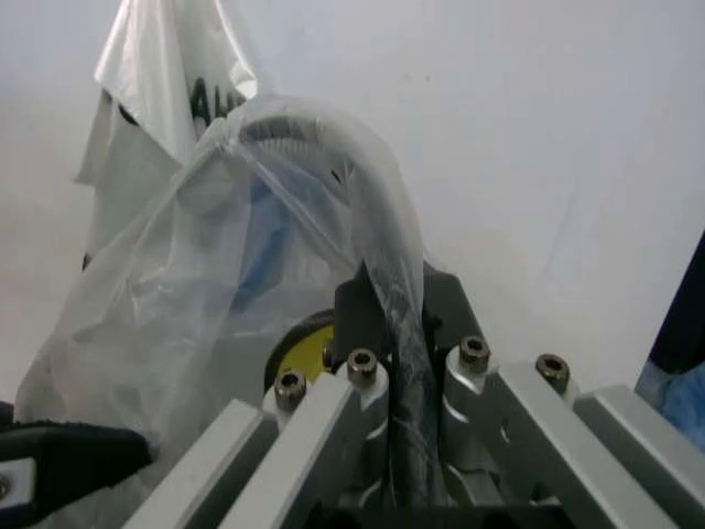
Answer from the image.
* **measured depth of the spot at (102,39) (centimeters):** 35.7
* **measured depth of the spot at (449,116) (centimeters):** 32.5
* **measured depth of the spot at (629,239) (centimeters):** 33.0
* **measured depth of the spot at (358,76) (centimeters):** 32.8
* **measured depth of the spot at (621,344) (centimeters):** 36.1
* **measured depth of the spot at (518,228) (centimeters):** 34.4
